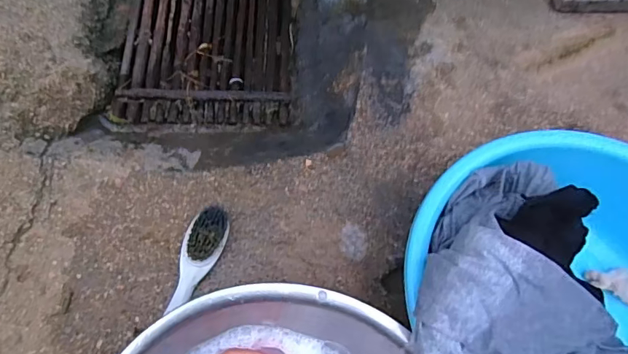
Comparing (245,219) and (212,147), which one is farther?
(212,147)

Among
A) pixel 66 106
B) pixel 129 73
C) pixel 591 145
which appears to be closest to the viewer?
pixel 591 145

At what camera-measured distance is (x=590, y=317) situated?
1.396ft

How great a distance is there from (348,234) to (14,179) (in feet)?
1.44

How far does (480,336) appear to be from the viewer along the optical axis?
0.42 meters

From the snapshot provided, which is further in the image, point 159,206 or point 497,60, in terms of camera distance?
point 497,60

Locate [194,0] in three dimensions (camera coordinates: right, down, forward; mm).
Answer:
(-214, -312, 773)

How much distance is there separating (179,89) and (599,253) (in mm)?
616

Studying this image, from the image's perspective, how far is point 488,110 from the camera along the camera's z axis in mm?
681

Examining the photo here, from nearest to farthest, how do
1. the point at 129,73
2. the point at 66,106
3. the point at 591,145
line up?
1. the point at 591,145
2. the point at 66,106
3. the point at 129,73

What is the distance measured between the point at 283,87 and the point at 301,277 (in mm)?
320

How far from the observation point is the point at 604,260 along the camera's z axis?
598 millimetres

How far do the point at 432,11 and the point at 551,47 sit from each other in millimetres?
185

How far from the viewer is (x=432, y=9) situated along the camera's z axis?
2.423 feet

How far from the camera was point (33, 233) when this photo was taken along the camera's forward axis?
1.754 feet

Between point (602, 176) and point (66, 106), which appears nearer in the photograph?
point (602, 176)

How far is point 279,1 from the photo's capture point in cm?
80.0

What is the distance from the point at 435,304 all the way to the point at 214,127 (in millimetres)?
433

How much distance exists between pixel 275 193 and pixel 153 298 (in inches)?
8.04

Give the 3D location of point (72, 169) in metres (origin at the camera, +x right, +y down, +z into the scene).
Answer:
(-0.326, -0.010, 0.575)

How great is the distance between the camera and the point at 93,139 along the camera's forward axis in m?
0.64

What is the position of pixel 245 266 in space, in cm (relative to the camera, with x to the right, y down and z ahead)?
(-8.9, 11.2, 56.7)

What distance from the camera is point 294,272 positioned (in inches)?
22.52
